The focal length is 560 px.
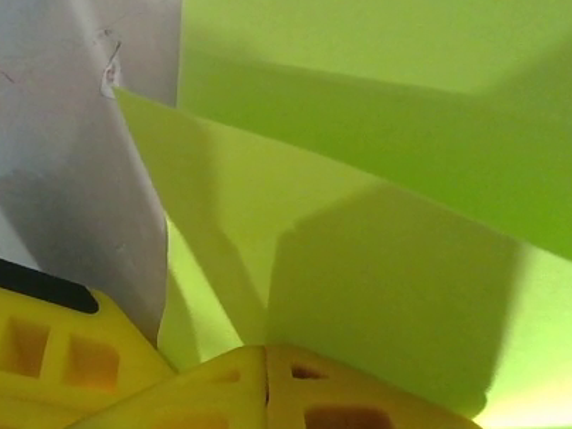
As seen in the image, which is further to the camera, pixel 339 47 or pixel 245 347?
pixel 245 347

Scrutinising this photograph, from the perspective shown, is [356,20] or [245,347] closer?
[356,20]

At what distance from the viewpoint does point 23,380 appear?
92mm

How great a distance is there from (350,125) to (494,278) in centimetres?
2.4

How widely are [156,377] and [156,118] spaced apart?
49 millimetres

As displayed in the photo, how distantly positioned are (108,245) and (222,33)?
5.9cm

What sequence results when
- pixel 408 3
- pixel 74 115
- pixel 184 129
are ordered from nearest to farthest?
pixel 408 3 < pixel 184 129 < pixel 74 115

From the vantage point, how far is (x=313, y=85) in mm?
71

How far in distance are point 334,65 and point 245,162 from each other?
0.020 meters

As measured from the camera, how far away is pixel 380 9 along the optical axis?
0.063m

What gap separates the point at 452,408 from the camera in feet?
0.237

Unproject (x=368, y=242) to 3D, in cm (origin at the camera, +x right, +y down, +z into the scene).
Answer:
(1.0, 0.3, 7.2)

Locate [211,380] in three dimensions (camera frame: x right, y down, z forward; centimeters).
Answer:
(-1.1, 2.3, 8.0)

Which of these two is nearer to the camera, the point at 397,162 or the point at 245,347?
the point at 397,162

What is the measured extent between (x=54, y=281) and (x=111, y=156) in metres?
0.027

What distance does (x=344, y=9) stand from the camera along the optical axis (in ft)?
0.215

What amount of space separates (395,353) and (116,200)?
6.4 cm

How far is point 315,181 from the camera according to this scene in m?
0.073

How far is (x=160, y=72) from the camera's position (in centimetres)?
9.2

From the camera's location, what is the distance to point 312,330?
0.084 m

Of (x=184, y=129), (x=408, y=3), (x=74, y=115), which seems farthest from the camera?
(x=74, y=115)

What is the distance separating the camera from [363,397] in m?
0.075

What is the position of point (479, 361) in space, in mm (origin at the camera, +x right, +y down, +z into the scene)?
(23, 17, 68)
